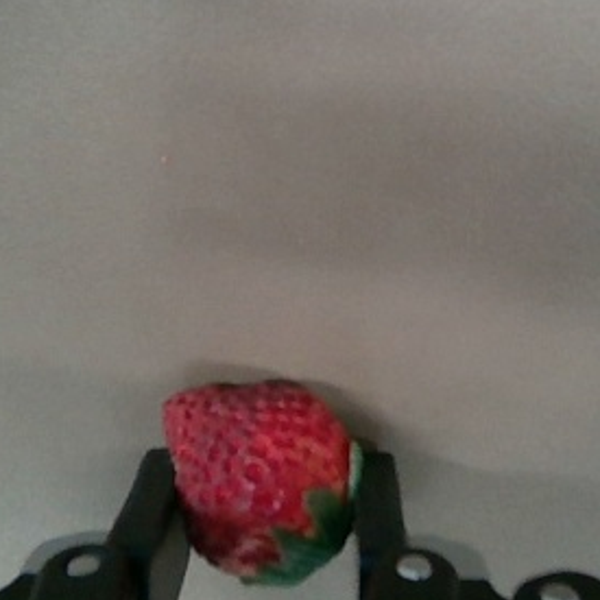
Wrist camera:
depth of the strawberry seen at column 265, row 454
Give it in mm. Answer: Its depth is about 134 millimetres.
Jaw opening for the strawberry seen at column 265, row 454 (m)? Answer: Looks like 0.031 metres.
